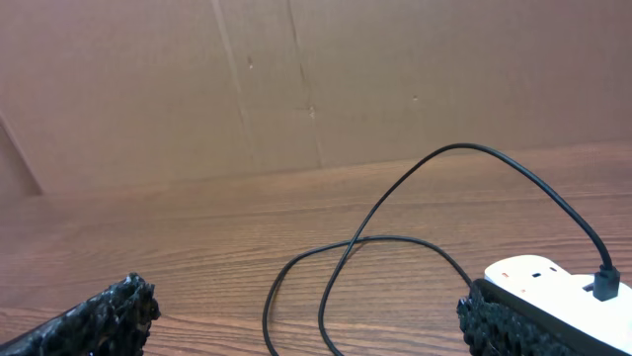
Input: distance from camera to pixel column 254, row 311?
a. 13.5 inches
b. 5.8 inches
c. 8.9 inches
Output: a. 13.5 inches
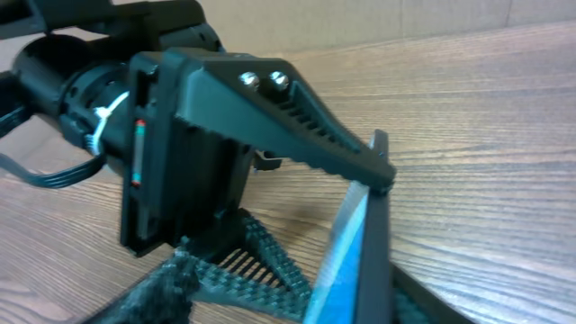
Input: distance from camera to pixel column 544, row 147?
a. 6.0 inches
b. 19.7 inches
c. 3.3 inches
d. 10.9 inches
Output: d. 10.9 inches
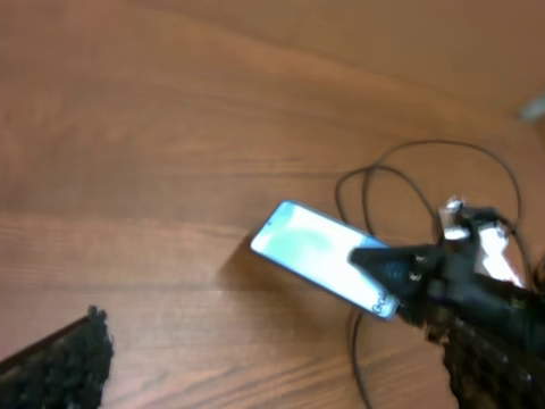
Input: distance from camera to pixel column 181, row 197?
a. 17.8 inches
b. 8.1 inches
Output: a. 17.8 inches
